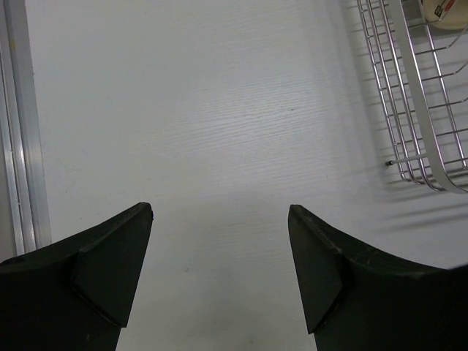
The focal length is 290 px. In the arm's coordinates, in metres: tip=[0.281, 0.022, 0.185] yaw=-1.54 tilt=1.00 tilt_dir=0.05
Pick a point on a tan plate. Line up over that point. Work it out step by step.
Tan plate: pixel (452, 22)
Going straight down, the gripper lands at: (230, 210)
Gap right in the image ≈ 0.242 m
Gap up in the image ≈ 0.203 m
Image right, in the arm's axes = (cos(yaw), sin(yaw)) = (cos(-1.54), sin(-1.54)) = (0.031, -1.000)
Image up, in the arm's axes = (-sin(yaw), cos(yaw)) = (1.000, 0.031)
Move = gap right * image right + gap up * image up = 0.242 * (0.031, -1.000) + 0.203 * (1.000, 0.031) = (0.211, -0.236) m
New position = tip + move = (0.281, 0.022) + (0.211, -0.236) = (0.492, -0.214) m
Distance to move = sqrt(0.211^2 + (-0.236)^2) = 0.317 m
Lined up already (within 0.02 m)? 0.317 >= 0.02, so no
